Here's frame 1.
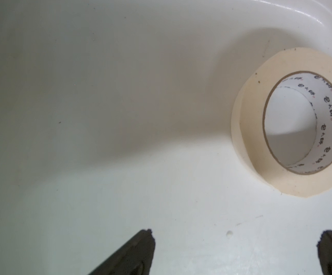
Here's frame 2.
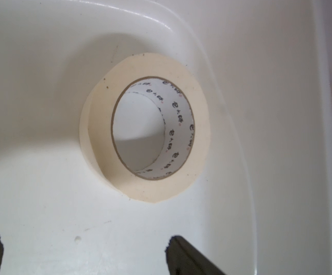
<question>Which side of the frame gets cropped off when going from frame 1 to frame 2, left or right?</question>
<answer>Left</answer>
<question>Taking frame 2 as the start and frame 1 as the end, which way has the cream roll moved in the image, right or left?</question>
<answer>Right</answer>
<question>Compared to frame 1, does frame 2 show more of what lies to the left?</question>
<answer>No</answer>
